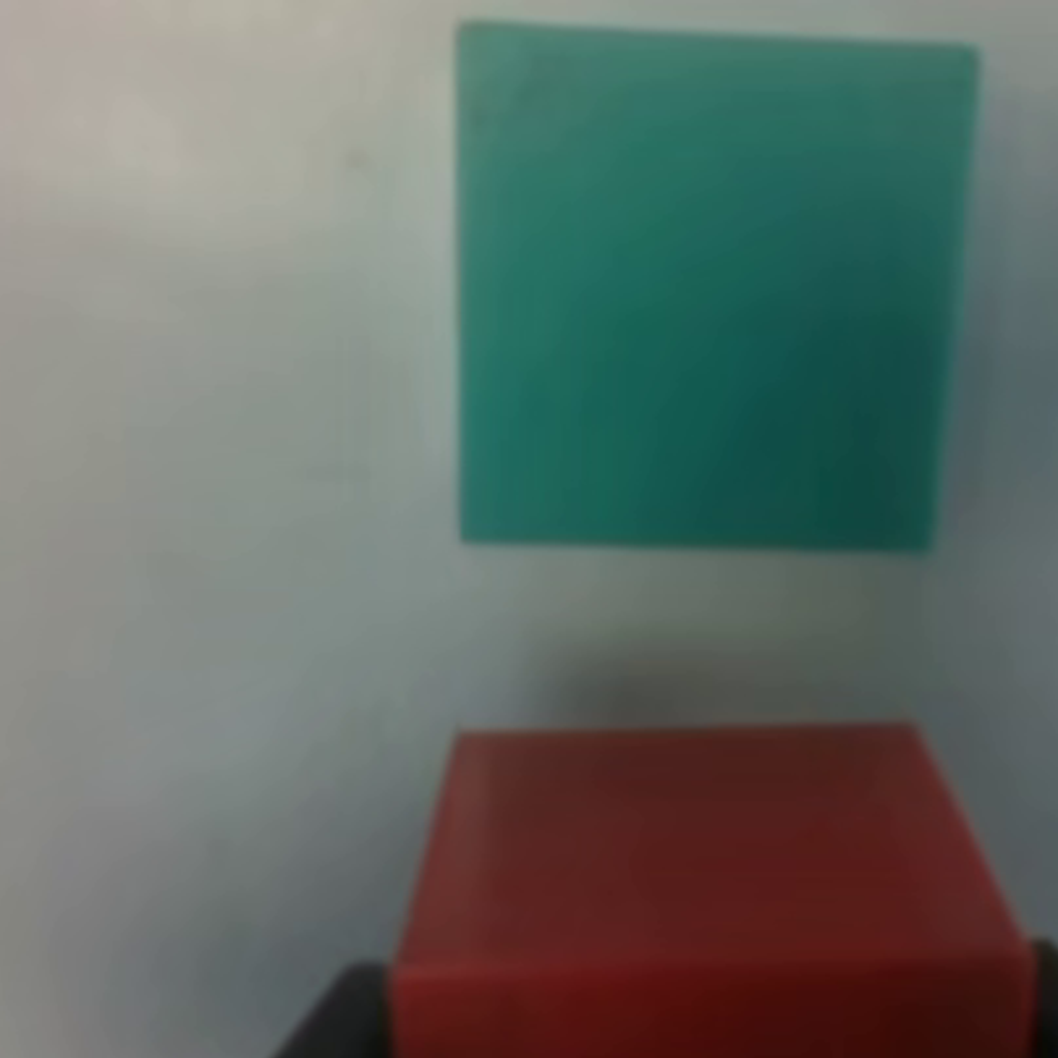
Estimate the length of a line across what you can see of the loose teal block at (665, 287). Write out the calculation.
Physical span ≈ 5.2 cm
Edges: (458, 282), (961, 295)
Apparent span = √((961 - 458)² + (295 - 282)²) = 503 px
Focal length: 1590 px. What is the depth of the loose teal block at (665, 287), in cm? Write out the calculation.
Depth = focal length · physical span / apparent span = 1590 · 5.2 / 503 = 16.4 cm
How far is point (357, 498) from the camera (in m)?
0.165
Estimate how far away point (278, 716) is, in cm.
17.1
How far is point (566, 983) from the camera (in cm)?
10.5
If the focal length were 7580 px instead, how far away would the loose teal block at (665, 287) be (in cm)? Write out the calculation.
Depth = focal length · physical span / apparent span = 7580 · 5.2 / 503 = 78.4 cm
